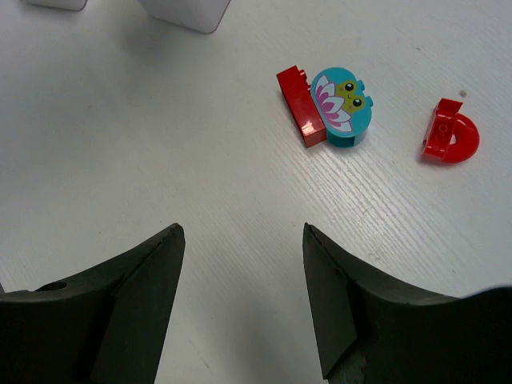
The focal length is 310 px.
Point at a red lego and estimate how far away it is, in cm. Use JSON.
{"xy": [292, 79], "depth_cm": 26.7}
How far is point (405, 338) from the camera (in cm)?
5.4
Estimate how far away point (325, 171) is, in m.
0.281
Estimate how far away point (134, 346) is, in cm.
9.1
